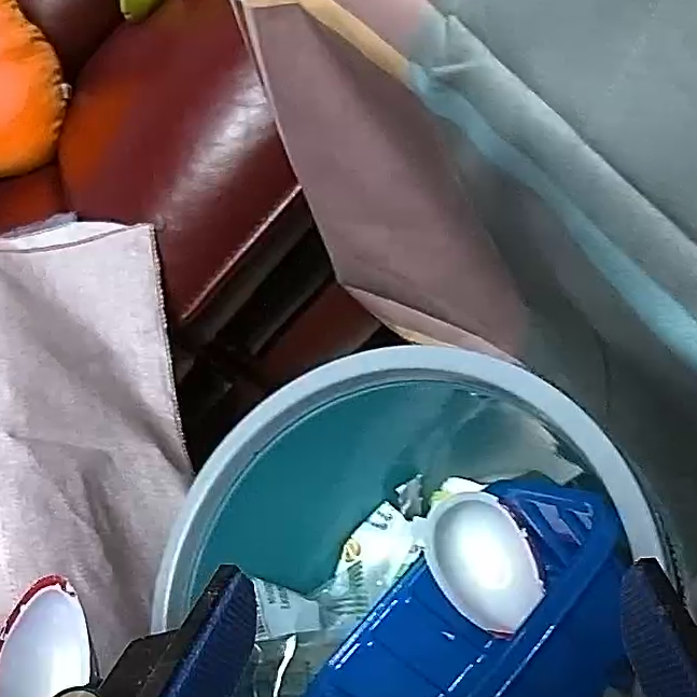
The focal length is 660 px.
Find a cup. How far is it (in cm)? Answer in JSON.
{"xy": [486, 561], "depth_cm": 29.4}
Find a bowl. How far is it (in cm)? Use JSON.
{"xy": [45, 660], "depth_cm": 18.7}
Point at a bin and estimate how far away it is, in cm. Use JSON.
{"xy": [384, 363], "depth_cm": 28.2}
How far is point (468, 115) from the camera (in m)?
0.173
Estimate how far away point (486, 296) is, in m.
0.334
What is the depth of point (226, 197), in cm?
49.5
